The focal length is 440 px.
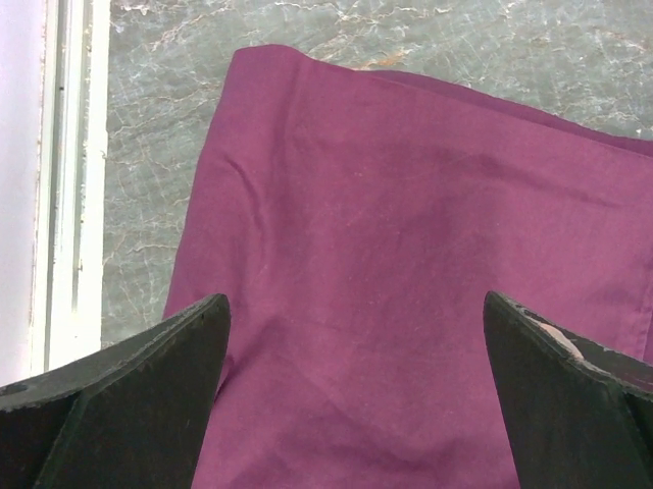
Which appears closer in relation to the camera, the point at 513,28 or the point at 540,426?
the point at 540,426

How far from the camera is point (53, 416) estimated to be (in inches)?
2.59

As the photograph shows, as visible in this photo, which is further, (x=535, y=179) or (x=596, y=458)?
(x=535, y=179)

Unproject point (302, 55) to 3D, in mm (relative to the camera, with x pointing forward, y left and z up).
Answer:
(292, 15, 125)

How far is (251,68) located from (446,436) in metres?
0.283

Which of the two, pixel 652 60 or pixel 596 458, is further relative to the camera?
pixel 652 60

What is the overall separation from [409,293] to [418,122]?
0.118 m

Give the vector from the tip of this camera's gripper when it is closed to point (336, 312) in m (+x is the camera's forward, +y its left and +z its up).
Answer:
(0.164, 0.002, -0.029)

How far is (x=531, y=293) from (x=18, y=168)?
434 mm

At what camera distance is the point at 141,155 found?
14.64 inches

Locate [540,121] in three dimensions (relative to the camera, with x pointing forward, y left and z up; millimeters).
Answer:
(291, -146, 84)

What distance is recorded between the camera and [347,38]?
0.374 metres

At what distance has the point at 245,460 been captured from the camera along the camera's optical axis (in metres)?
0.285

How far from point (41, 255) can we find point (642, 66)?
56.2 cm

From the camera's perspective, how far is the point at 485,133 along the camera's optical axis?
0.291 meters

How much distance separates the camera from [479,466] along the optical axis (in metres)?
0.295

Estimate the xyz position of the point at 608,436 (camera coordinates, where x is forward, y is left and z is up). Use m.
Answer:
(0.070, -0.047, -0.032)

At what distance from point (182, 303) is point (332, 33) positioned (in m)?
0.252

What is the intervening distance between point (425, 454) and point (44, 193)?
0.392 m

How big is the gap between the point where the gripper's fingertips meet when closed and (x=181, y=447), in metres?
0.067

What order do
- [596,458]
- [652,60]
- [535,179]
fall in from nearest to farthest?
1. [596,458]
2. [535,179]
3. [652,60]

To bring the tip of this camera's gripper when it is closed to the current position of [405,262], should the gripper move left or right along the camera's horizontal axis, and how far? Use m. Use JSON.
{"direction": "right", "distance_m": 0.046}

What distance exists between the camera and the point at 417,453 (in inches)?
11.56

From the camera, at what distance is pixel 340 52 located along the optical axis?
373 millimetres

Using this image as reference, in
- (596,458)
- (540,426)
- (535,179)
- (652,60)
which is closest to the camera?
(596,458)

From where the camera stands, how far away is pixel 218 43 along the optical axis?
1.231 ft

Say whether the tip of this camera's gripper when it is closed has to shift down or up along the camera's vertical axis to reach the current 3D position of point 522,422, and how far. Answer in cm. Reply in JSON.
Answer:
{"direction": "down", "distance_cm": 2.6}
